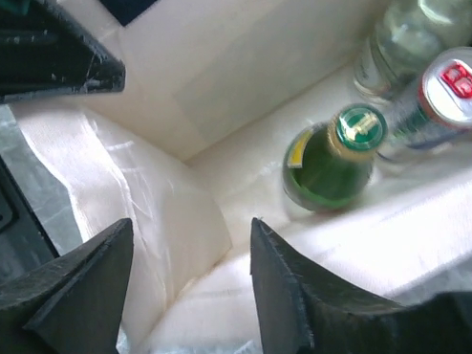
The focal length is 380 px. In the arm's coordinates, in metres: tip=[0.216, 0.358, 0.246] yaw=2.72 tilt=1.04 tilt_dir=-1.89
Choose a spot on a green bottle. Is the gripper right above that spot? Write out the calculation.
Green bottle: pixel (328, 162)
Where the gripper would land: (238, 235)
Gap right in the image ≈ 0.066 m
Gap up in the image ≈ 0.043 m
Image right, in the arm's axes = (cos(yaw), sin(yaw)) = (cos(2.72), sin(2.72)) = (-0.912, 0.409)
Image up, in the arm's axes = (-sin(yaw), cos(yaw)) = (-0.409, -0.912)
Move = gap right × image right + gap up × image up = 0.066 × (-0.912, 0.409) + 0.043 × (-0.409, -0.912) = (-0.078, -0.012) m
New position = tip + move = (0.216, 0.358) + (-0.078, -0.012) = (0.138, 0.346) m
Length of the move = √((-0.078)² + (-0.012)²) = 0.079 m
Lined up (within 0.02 m)? 0.079 ≥ 0.02, so no
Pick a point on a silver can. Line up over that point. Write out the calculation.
Silver can: pixel (454, 99)
Where the gripper would land: (238, 235)
Gap right in the image ≈ 0.149 m
Gap up in the image ≈ 0.084 m
Image right, in the arm's axes = (cos(yaw), sin(yaw)) = (cos(2.72), sin(2.72)) = (-0.912, 0.409)
Image up, in the arm's axes = (-sin(yaw), cos(yaw)) = (-0.409, -0.912)
Move = gap right × image right + gap up × image up = 0.149 × (-0.912, 0.409) + 0.084 × (-0.409, -0.912) = (-0.170, -0.016) m
New position = tip + move = (0.216, 0.358) + (-0.170, -0.016) = (0.046, 0.342) m
Length of the move = √((-0.170)² + (-0.016)²) = 0.171 m
Lined up before moving (within 0.02 m)? 0.171 ≥ 0.02, so no
